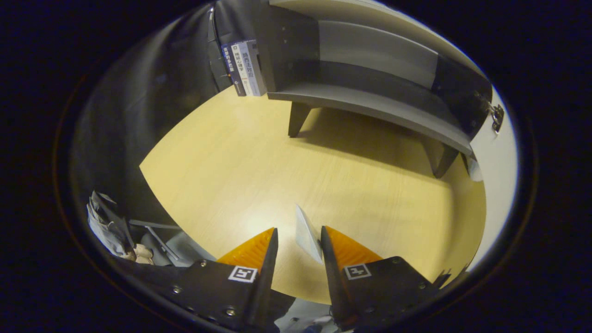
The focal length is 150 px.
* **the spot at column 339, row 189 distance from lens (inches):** 9
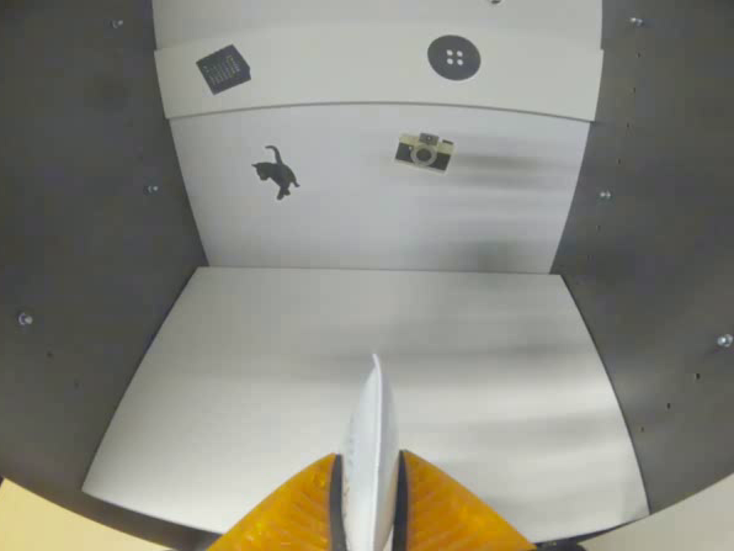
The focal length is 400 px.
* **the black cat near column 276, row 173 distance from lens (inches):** 13
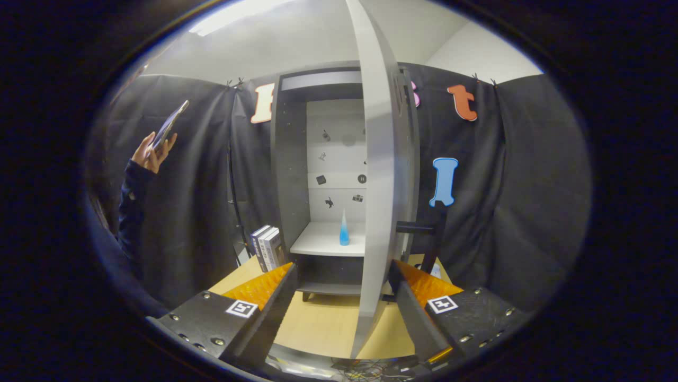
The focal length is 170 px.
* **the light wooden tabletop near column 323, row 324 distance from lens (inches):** 18
